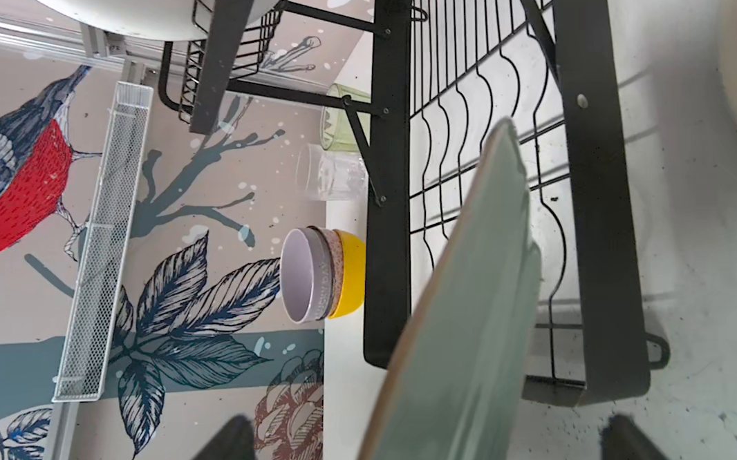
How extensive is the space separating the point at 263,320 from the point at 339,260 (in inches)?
13.66

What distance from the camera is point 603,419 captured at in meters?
0.294

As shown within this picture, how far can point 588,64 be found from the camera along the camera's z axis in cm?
25.2

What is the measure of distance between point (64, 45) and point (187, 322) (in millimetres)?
494

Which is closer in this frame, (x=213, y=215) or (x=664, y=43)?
(x=664, y=43)

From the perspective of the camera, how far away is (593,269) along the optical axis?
22.9 cm

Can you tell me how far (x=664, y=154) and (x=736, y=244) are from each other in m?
0.063

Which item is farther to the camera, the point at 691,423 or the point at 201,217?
the point at 201,217

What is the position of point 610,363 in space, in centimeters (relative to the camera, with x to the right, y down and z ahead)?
(12.1, 6.2, 22.7)

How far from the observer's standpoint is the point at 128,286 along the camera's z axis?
835 millimetres

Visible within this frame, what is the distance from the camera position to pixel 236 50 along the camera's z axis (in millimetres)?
288

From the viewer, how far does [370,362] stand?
1.542ft

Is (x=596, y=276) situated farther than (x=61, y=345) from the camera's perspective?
No

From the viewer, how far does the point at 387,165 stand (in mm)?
511

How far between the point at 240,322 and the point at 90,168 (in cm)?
35.4

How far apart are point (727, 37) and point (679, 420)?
7.59 inches

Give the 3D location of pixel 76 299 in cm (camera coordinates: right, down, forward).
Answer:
(-41.6, 8.7, 75.3)

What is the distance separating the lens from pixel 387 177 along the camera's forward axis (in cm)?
50.9

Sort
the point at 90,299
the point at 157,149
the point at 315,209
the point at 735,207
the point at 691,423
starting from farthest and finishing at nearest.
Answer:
the point at 315,209 → the point at 157,149 → the point at 90,299 → the point at 691,423 → the point at 735,207

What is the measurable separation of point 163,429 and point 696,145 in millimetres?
824

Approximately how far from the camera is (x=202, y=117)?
39.1 centimetres

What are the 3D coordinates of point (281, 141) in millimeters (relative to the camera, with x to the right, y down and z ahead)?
(-173, -177, 983)

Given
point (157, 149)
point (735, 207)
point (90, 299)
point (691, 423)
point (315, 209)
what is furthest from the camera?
point (315, 209)
